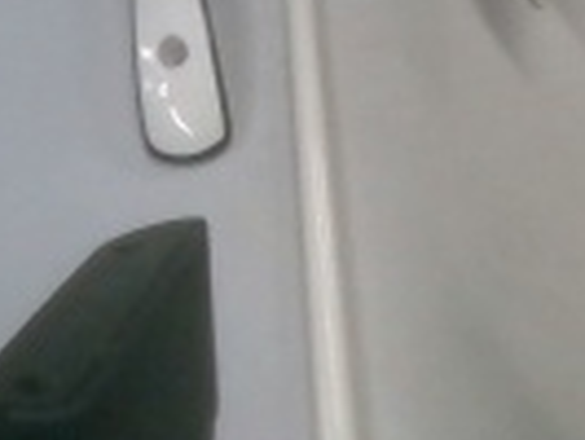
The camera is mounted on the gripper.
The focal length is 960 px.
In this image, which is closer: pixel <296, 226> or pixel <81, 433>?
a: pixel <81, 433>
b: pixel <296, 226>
a
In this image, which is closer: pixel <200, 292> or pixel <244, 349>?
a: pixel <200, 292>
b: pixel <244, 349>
a
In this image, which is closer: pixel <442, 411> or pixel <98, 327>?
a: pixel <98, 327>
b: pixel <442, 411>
a
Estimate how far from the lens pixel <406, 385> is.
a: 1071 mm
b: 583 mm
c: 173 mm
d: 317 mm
c
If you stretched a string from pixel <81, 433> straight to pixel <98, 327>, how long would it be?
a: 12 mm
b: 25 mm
a
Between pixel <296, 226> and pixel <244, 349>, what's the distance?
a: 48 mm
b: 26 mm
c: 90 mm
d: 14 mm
b
